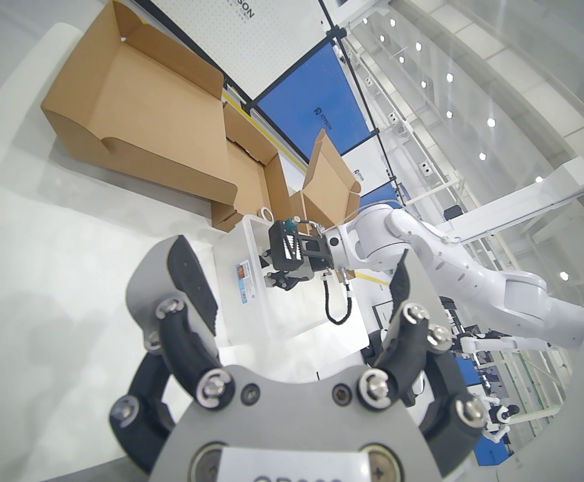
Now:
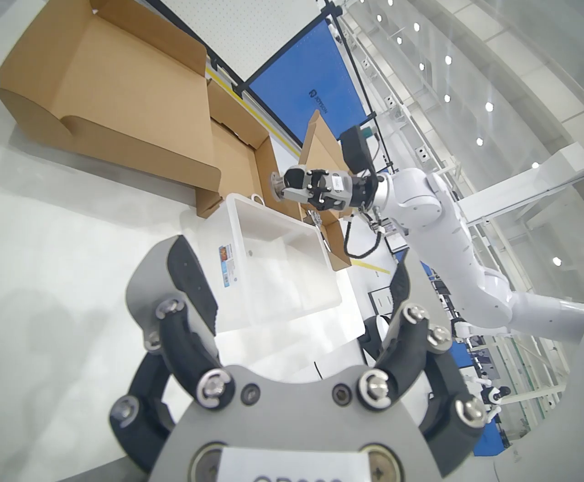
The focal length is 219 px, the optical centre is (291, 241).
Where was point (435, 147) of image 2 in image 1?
[438, 161]
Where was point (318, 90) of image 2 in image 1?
[323, 107]
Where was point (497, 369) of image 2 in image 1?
[506, 387]
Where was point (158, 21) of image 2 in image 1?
[180, 49]
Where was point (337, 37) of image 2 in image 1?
[341, 58]
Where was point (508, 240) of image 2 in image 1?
[514, 254]
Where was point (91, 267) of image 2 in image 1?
[118, 273]
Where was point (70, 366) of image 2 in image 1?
[97, 364]
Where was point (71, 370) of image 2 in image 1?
[99, 368]
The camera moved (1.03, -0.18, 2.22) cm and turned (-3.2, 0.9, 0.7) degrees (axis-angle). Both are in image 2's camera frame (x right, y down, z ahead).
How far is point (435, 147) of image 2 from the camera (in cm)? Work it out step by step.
Match in image 1: (438, 161)
Lens distortion: small
Without the rotation = (438, 161) rotated by (3.2, -0.9, -0.7) degrees = (435, 146)
Disparity in y = 146 - 147 = -1 px, too small to triangulate
Depth ≈ 521.3 cm
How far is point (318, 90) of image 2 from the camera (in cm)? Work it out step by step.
Match in image 1: (323, 107)
Lens distortion: small
Without the rotation = (323, 107) rotated by (3.2, -0.9, -0.7) degrees = (319, 90)
Disparity in x = 319 - 318 = 1 px, too small to triangulate
Depth ≈ 238.8 cm
